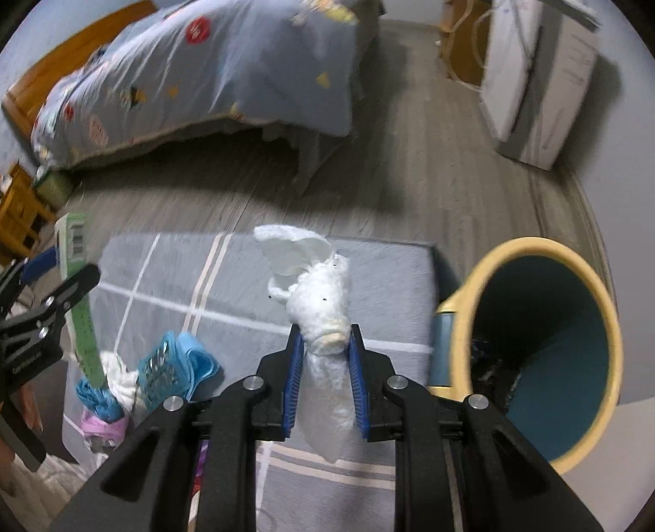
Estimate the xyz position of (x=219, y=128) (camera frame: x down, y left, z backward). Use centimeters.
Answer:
(-37.0, 28.8, -59.1)

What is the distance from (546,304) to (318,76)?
1.748 feet

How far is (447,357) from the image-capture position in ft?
0.630

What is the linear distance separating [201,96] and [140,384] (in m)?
0.602

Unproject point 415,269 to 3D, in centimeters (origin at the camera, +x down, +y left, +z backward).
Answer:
(0.3, -9.2, -26.3)

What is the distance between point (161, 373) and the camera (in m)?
0.218

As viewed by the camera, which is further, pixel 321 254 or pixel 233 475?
pixel 321 254

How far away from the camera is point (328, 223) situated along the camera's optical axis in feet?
1.951

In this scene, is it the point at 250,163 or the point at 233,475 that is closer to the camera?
the point at 233,475

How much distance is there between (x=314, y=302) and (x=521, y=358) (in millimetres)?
439

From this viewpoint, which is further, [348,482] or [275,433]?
[348,482]

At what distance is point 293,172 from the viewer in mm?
693

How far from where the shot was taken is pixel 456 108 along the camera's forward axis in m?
0.815

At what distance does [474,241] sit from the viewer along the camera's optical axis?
1.749 feet

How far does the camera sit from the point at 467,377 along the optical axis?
176mm

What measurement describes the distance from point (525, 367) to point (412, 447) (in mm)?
448

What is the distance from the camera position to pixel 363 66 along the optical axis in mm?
1078

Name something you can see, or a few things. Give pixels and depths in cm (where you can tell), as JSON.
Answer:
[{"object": "box", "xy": [85, 329]}, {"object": "grey rug", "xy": [244, 282], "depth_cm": 28.3}, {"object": "white appliance", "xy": [538, 77]}, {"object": "blue quilt", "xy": [201, 69], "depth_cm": 41.8}, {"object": "crumpled white tissue wad", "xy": [320, 290], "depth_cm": 11.4}]
